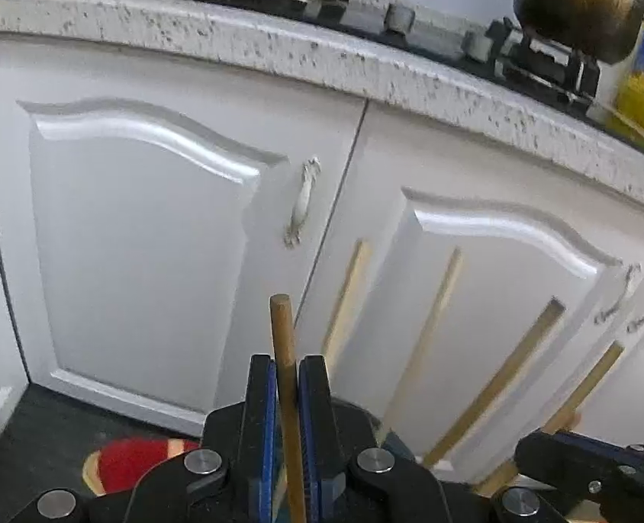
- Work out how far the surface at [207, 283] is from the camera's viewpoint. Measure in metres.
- The camera is 0.586 metres from the surface at [207, 283].
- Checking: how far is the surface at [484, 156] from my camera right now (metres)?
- 0.461 metres, roughly.
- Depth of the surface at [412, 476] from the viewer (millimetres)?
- Close to 75 millimetres.
